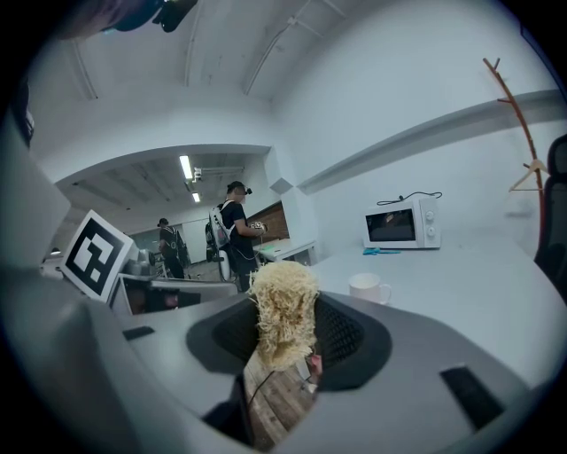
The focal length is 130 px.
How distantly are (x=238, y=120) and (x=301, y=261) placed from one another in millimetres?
2183

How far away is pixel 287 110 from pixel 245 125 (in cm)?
60.7

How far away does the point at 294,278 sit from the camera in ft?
0.335

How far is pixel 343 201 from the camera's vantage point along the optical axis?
136.5cm

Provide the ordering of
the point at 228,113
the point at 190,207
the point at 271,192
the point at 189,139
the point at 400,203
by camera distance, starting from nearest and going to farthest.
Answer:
the point at 400,203, the point at 189,139, the point at 228,113, the point at 271,192, the point at 190,207

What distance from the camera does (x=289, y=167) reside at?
170.5 cm

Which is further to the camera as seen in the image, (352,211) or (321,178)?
(321,178)

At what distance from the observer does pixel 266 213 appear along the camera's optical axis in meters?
3.031

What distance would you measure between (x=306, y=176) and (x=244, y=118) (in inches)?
47.70

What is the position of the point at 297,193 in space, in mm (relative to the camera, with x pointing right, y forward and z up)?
(124, 1736, 421)

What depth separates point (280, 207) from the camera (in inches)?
98.78

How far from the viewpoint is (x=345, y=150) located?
3.469 feet

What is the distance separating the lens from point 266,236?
328.9cm

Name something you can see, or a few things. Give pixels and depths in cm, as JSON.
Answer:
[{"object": "scrubber", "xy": [283, 311], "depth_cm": 9.5}, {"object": "cup", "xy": [368, 288], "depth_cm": 28.5}]

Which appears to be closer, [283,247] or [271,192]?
[283,247]

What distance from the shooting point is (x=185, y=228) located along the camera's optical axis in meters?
4.574

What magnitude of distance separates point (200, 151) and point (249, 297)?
6.288 ft

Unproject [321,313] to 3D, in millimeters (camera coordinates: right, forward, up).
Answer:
(26, 93, -69)
